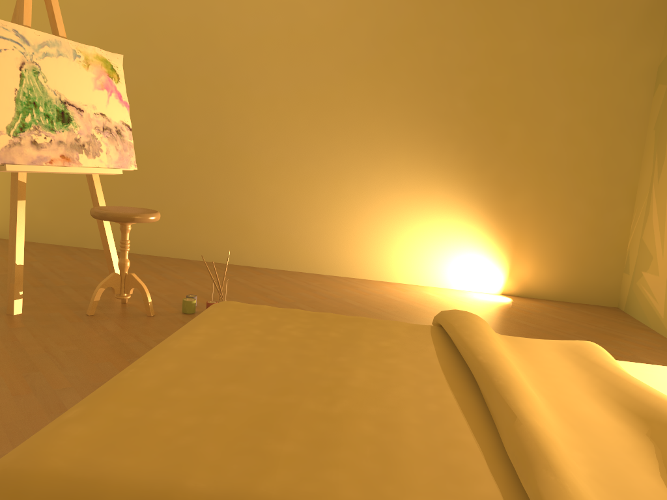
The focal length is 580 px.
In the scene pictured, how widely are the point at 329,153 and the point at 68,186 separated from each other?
2.21m

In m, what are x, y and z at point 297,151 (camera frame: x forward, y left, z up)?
(4.57, 0.29, 0.78)

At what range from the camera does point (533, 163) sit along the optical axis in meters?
4.38

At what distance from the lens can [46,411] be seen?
190 cm

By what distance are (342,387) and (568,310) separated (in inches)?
134

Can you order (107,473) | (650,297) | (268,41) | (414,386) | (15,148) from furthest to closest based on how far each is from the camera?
(268,41), (650,297), (15,148), (414,386), (107,473)

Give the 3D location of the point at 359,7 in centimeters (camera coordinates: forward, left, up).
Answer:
(437, -20, 183)

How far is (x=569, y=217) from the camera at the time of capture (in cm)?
441

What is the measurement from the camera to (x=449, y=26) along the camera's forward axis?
432cm

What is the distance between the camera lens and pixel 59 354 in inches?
94.7

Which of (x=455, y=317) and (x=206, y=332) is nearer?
(x=206, y=332)

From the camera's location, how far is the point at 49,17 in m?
3.20

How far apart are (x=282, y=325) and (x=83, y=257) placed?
3.37 metres

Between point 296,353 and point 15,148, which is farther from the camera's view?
point 15,148

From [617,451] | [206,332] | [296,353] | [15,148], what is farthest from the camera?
[15,148]

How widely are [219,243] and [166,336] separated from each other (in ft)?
6.65

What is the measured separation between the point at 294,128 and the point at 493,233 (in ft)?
5.77

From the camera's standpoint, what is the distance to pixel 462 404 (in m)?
1.18

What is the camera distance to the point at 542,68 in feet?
14.1

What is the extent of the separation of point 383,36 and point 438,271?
186 centimetres

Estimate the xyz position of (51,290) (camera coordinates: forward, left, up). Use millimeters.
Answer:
(3419, 1667, -237)

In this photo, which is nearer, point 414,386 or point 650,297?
point 414,386

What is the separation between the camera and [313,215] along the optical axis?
4622mm
